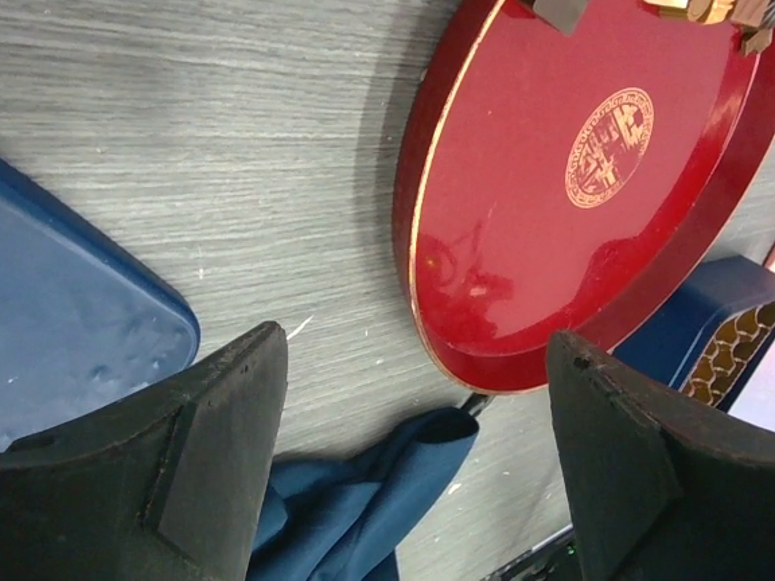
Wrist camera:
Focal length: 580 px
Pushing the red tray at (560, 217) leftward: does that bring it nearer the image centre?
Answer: Yes.
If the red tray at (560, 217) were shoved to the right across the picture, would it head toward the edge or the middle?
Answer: The edge.
